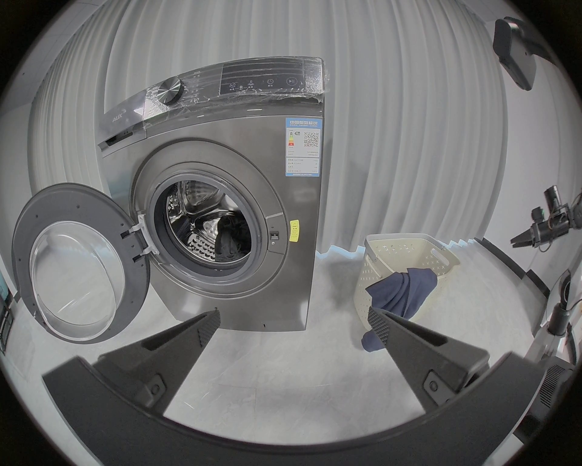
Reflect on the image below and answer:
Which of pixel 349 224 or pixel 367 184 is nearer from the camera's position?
pixel 367 184

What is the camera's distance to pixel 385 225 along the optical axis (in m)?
0.952

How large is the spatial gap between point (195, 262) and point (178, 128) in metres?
0.393

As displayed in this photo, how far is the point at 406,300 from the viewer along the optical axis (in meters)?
0.372

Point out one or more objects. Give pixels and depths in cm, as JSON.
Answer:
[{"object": "washer", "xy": [212, 130], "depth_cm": 24.7}]

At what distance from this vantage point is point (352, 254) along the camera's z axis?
3.512 ft

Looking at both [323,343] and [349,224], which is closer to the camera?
[323,343]

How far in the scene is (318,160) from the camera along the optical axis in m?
0.283

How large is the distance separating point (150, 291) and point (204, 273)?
2.136 ft

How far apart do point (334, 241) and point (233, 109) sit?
1.016 metres

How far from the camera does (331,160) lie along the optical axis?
2.497 feet

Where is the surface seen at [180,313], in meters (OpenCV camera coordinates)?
(-0.461, 0.340, 0.534)

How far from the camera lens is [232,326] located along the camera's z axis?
554mm

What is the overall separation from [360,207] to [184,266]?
928 mm

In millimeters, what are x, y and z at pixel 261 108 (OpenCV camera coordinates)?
(-51, -221, 232)

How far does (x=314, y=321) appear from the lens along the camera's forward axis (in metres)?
0.633

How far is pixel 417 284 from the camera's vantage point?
1.191ft

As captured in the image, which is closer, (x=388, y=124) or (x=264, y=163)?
(x=264, y=163)
